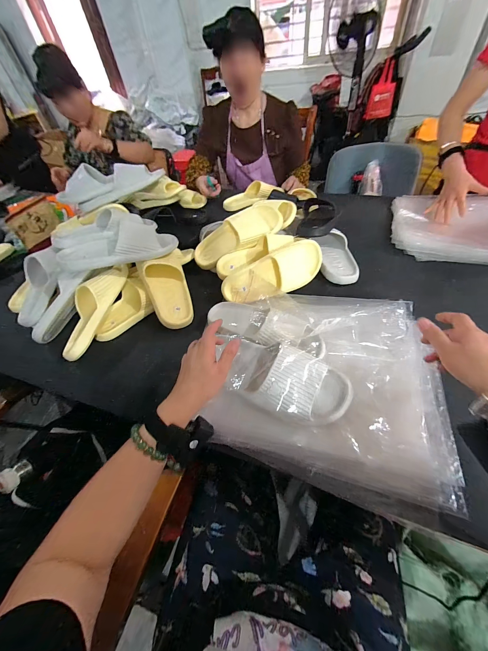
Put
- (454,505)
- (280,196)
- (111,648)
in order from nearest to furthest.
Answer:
(454,505) → (111,648) → (280,196)

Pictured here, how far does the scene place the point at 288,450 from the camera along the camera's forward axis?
1.330 ft

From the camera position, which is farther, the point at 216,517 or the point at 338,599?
the point at 216,517

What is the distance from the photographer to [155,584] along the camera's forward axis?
0.572 m

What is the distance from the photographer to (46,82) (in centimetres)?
104.3

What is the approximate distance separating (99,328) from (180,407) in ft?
1.248

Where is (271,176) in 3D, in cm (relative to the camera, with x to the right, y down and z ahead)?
(12.7, -67.8, 112.9)

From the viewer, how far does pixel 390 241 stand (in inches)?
28.37

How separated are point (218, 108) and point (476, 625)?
178.8 cm

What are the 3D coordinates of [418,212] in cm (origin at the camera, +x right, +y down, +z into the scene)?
(56.2, -36.5, 80.3)

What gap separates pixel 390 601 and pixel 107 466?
50.6 centimetres

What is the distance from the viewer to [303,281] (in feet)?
1.935

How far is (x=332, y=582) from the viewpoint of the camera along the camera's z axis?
1.365 ft

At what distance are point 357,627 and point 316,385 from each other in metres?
0.357

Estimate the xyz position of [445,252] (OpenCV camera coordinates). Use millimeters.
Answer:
(523, -189, 645)

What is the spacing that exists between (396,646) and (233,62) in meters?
1.488

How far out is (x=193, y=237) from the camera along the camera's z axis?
842 mm

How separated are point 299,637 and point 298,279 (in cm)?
55.8

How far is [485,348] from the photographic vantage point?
0.302m

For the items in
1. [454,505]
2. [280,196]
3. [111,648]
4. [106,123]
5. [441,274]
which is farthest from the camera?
[106,123]

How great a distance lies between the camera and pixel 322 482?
15.61 inches

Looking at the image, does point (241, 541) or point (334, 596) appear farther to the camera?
point (241, 541)

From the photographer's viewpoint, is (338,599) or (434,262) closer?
(338,599)
